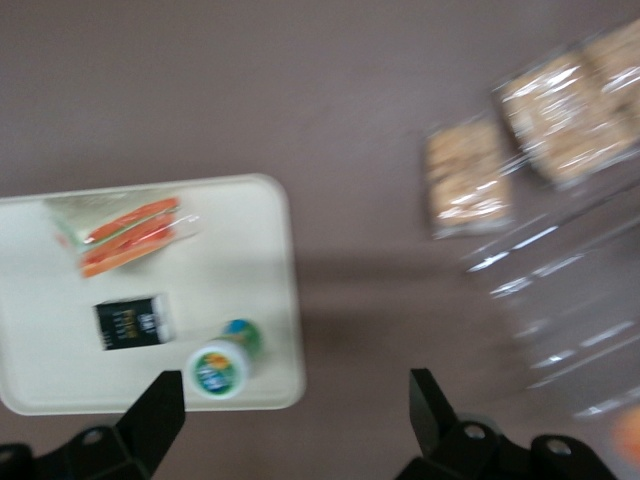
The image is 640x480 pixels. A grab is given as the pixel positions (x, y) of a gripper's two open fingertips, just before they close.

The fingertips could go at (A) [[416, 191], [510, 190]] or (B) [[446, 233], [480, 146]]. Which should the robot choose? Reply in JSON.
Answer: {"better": "A", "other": "slips"}

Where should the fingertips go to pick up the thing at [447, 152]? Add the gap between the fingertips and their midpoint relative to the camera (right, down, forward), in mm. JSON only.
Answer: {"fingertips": [[417, 178], [508, 175]], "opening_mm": 86, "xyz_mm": [134, -62, 373]}

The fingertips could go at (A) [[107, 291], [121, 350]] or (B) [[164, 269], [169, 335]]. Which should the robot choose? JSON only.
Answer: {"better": "A", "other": "finger_hits_object"}

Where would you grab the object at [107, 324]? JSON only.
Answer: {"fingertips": [[132, 287], [145, 349]]}

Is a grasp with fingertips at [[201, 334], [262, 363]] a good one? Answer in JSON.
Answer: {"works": true}

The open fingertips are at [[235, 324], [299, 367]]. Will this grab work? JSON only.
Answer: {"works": false, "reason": "slips"}

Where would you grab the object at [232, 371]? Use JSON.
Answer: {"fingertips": [[196, 335], [258, 381]]}

